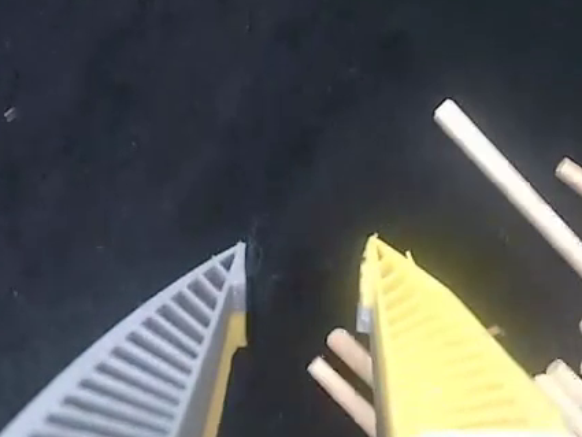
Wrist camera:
Point <292, 113> and point <23, 351>: distance in m?
0.088
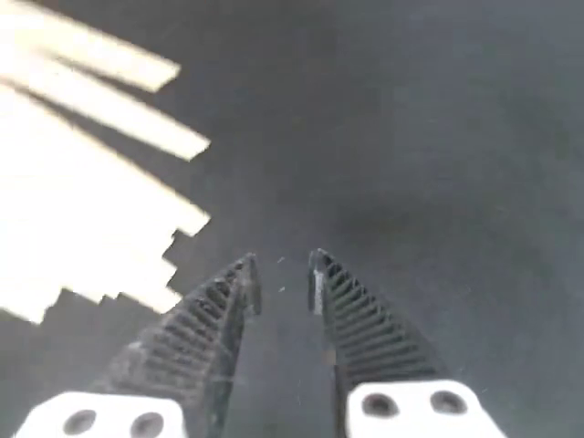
Point <77, 177> and point <256, 129>: distance in m?
0.078
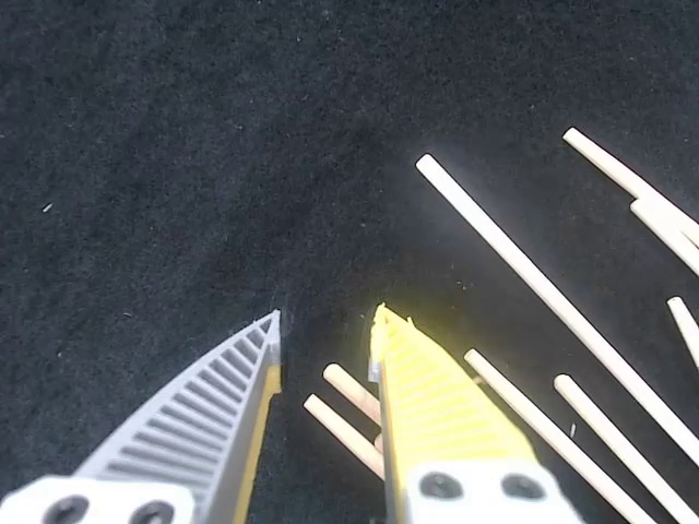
Point <386, 140> and point <571, 78>: distance in m?
0.069
